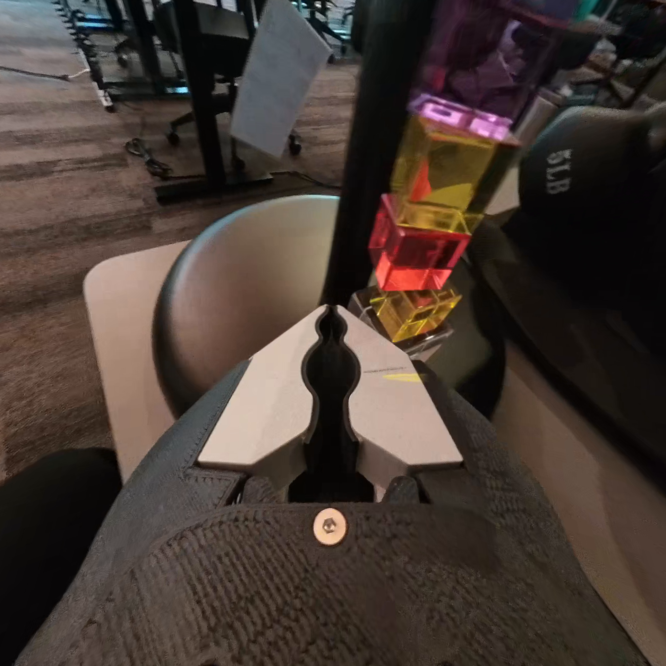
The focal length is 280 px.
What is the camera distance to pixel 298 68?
1.084 m

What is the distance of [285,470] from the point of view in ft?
0.229

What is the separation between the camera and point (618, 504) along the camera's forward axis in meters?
0.175

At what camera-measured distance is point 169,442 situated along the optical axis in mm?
69

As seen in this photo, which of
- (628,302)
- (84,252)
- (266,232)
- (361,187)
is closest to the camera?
(361,187)

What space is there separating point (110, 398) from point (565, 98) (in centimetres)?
286.1

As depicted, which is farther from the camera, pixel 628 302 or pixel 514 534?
pixel 628 302

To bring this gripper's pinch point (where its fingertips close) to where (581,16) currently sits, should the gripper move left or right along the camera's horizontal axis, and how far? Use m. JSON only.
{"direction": "right", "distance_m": 1.501}

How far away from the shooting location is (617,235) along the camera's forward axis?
22.9 cm

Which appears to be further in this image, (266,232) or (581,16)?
(581,16)

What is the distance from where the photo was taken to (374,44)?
0.282ft

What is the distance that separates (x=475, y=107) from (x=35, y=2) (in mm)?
4225

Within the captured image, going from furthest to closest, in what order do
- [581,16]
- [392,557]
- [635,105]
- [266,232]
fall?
[635,105], [581,16], [266,232], [392,557]

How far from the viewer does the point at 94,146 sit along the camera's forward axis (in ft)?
4.620

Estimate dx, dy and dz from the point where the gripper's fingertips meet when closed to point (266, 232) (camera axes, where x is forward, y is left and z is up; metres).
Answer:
(0.054, 0.049, 0.061)

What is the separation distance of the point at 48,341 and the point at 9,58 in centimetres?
224.6

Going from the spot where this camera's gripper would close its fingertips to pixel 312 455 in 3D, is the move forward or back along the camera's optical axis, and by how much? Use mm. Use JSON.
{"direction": "back", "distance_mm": 78}

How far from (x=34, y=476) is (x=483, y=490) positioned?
449 millimetres

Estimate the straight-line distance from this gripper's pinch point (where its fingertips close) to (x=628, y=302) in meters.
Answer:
0.276

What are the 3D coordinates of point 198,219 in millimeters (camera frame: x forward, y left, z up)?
(1245, 597, 505)

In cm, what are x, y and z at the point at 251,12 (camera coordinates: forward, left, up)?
(108.7, 31.8, 124.8)

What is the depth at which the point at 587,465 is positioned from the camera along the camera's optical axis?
18.5 cm

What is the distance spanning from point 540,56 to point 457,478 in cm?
10.6

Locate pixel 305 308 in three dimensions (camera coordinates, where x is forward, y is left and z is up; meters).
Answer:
(0.175, 0.017, 0.015)

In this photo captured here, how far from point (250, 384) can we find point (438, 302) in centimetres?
8.1

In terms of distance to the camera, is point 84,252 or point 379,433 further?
point 84,252

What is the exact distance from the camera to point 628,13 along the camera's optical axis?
98.23 inches
